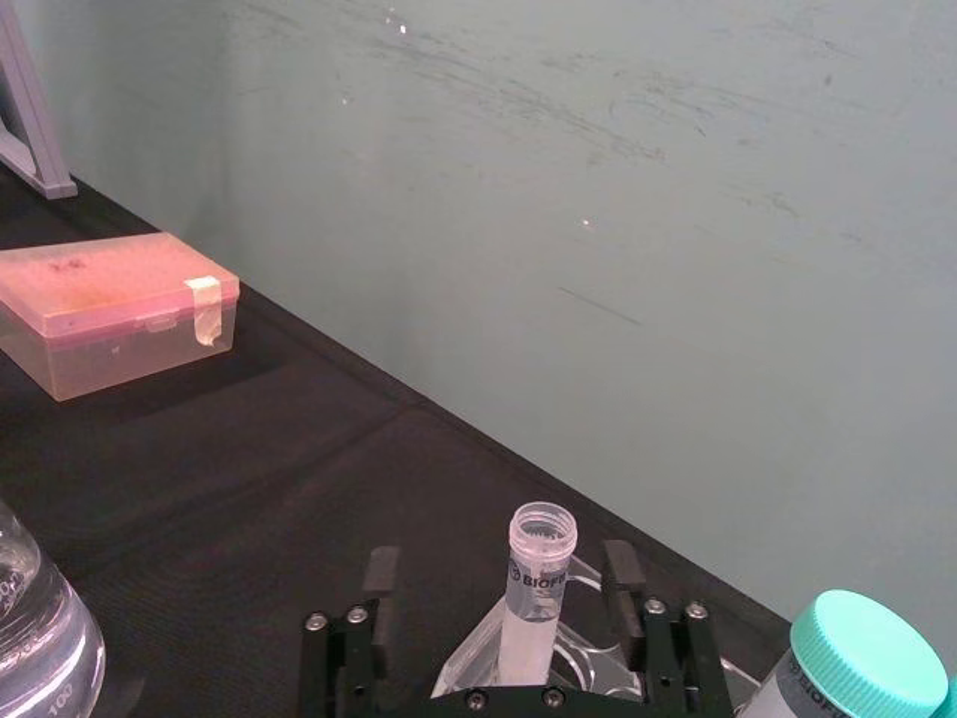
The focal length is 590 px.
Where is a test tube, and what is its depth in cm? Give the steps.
Position in the image: (543, 531)
Edge pixels: (505, 592), (561, 597)
Apparent size = √((561 − 505)² + (597 − 592)²) = 56 px
Physical size ≈ 1.5 cm
Distance from the camera = focal length × physical size ÷ apparent size = 590 × 1.5 ÷ 56 = 15.8 cm
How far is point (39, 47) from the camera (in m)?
1.13
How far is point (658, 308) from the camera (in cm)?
66.0
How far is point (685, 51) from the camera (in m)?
0.56
